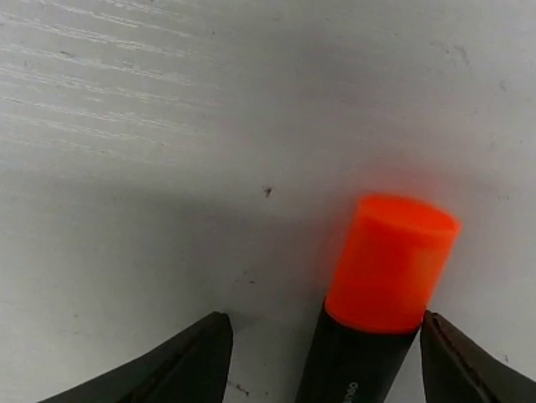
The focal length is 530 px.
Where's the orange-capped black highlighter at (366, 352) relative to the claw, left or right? right
